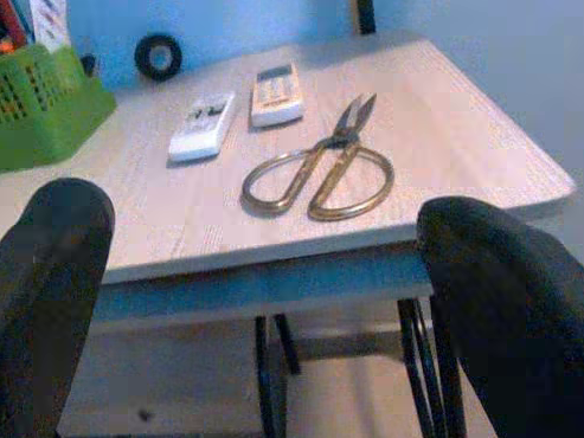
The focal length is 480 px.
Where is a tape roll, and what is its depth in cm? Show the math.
Pixel: (158, 56)
Opposite edges: (158, 33), (158, 81)
Apparent span = 81 - 33 = 48 px
Real span ≈ 6.5 cm
Distance = focal length × real span / apparent span = 480 × 6.5 / 48 = 65.0 cm
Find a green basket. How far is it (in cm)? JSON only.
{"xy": [11, 110], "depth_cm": 48.5}
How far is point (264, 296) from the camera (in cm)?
32.4
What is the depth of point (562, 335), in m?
0.06
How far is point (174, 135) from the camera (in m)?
0.43
